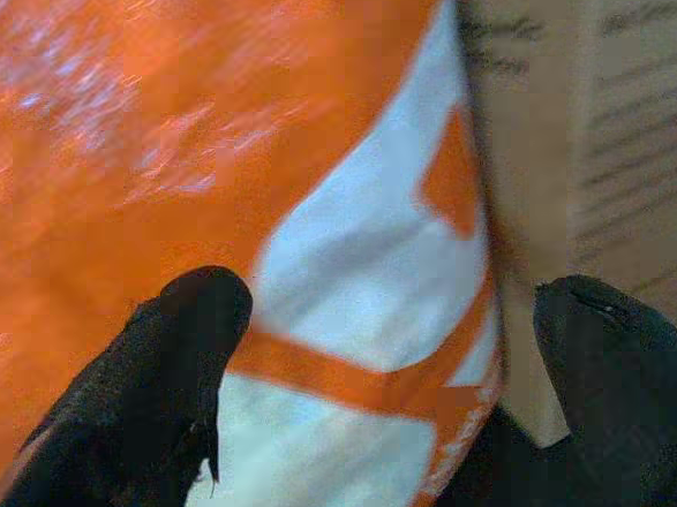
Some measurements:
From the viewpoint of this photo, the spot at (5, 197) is 11.9 cm away.
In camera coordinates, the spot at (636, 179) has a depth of 22.7 cm.
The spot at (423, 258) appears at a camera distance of 21.0 cm.
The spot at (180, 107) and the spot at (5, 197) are 4.9 cm apart.
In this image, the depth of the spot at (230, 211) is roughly 14.7 cm.
